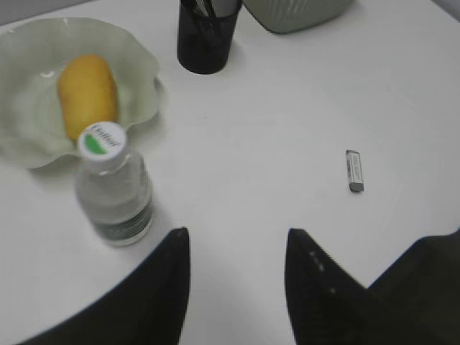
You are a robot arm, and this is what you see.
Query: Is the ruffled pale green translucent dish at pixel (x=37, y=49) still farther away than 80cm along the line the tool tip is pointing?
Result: Nope.
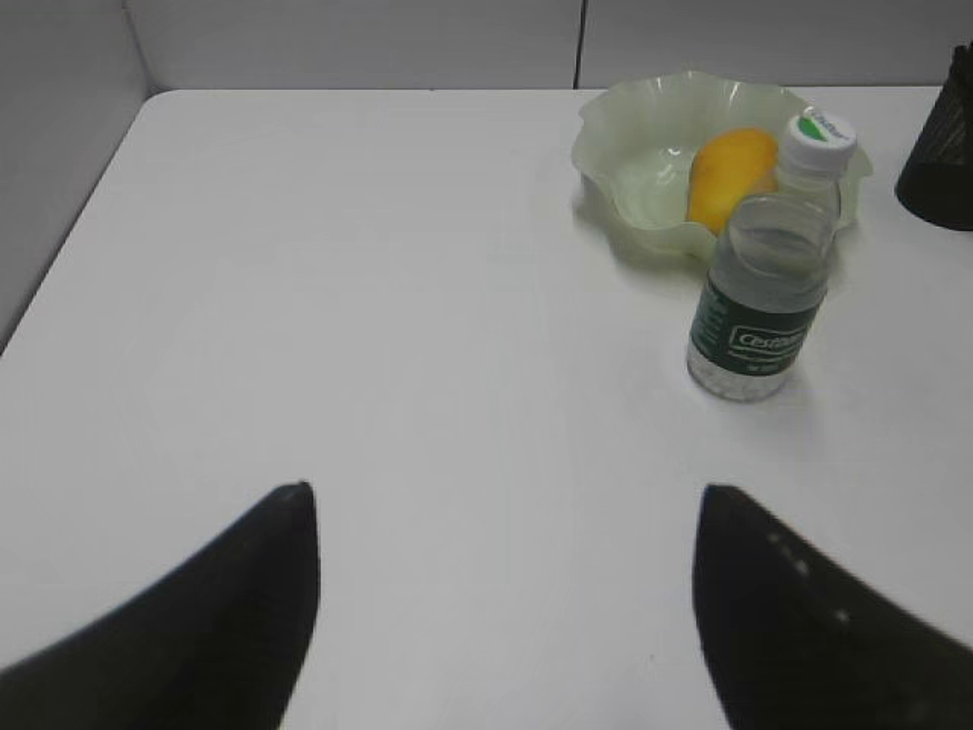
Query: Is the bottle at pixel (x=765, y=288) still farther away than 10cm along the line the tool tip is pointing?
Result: Yep.
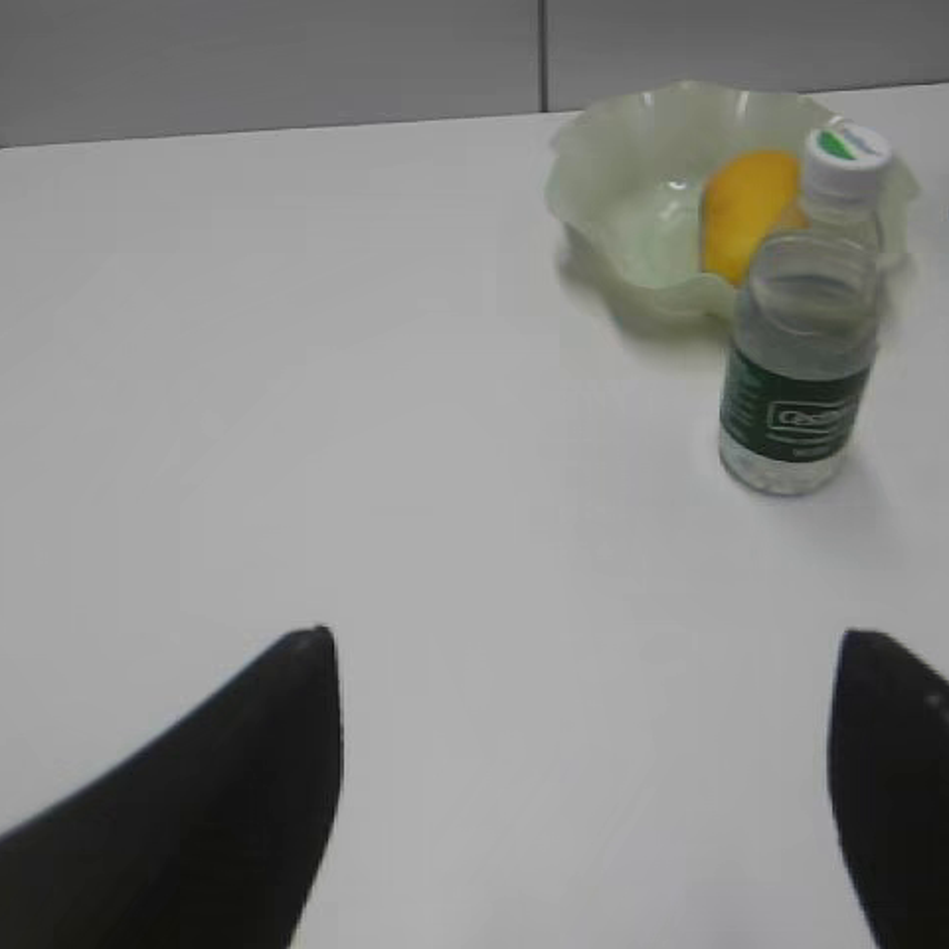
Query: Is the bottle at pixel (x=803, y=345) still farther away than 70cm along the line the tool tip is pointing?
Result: Nope.
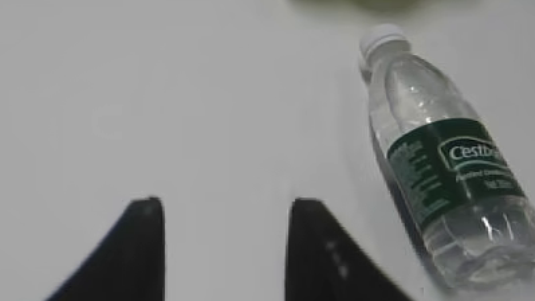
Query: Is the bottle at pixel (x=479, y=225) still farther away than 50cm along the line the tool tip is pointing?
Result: Nope.
